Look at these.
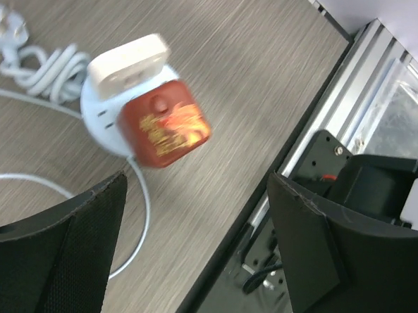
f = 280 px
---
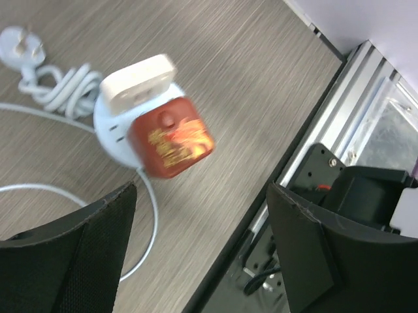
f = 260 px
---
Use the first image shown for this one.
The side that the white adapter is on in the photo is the left.
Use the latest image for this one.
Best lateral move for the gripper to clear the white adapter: right.
